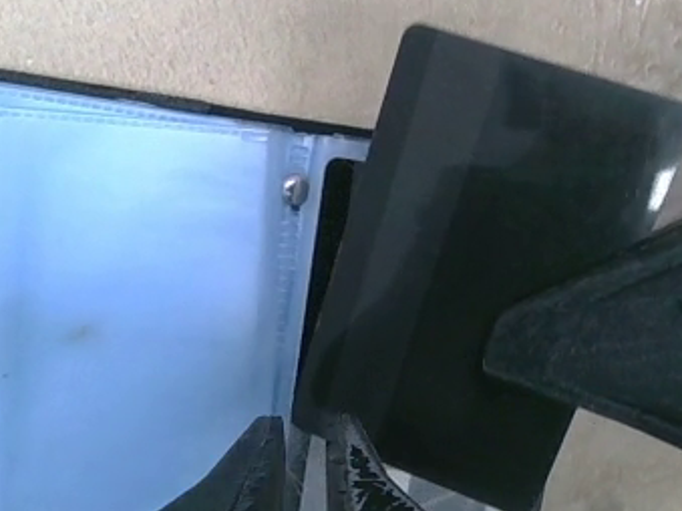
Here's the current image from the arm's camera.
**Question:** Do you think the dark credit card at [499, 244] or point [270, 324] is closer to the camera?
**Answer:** dark credit card at [499, 244]

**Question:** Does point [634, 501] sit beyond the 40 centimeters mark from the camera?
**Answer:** No

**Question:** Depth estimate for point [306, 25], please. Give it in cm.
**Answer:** 17.3

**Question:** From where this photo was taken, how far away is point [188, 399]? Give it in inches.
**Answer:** 6.5

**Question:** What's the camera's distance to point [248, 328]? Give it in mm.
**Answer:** 169

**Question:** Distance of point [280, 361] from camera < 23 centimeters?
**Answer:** Yes

